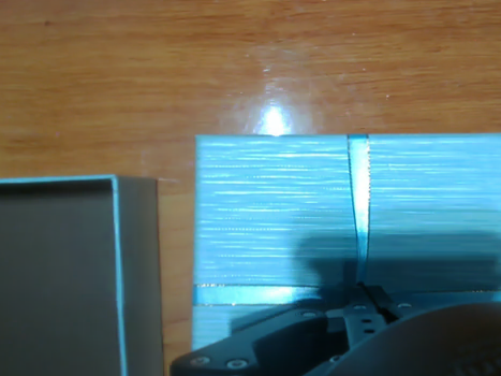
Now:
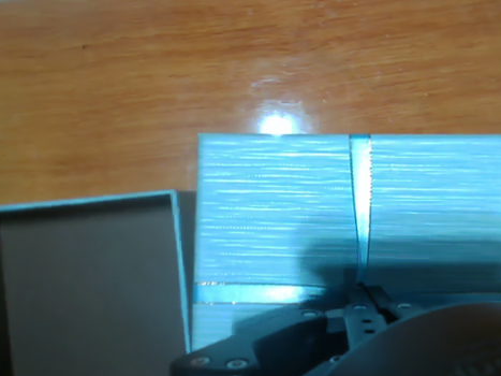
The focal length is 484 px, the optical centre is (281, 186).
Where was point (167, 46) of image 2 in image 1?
[131, 28]
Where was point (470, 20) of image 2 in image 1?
[437, 24]
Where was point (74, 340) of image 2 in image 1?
[16, 319]
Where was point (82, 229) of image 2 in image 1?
[31, 208]
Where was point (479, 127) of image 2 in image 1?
[438, 132]
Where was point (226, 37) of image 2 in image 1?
[191, 23]
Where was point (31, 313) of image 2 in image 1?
out of view
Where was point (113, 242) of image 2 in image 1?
[62, 223]
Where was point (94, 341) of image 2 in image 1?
[37, 322]
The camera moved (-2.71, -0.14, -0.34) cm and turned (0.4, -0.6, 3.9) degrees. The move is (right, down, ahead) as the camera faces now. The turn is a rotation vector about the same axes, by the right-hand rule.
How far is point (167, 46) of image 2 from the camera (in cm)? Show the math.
In image 1: (131, 28)
Lens distortion: small
With the camera's turn undone = (131, 28) rotated by (-0.4, 0.6, -3.9) degrees = (127, 43)
Shift in x = 127 - 167 = -40 px
Pixels from centre = 127 - 281 = -154 px
Depth = (focal length * move right - pixels from centre * move ahead) / shift = (484 * (-2.71) - (-154) * (-0.34)) / (-40) = (-1311.64 - 52.36) / (-40) = -1364 / (-40) = 34.1 cm
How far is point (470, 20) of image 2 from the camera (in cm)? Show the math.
In image 1: (437, 24)
Lens distortion: small
With the camera's turn undone = (437, 24) rotated by (-0.4, 0.6, -3.9) degrees = (431, 17)
Shift in x = 431 - 470 = -39 px
Pixels from centre = 431 - 281 = 150 px
Depth = (focal length * move right - pixels from centre * move ahead) / shift = (484 * (-2.71) - 150 * (-0.34)) / (-39) = (-1311.64 - (-51)) / (-39) = -1260.64 / (-39) = 32.3 cm
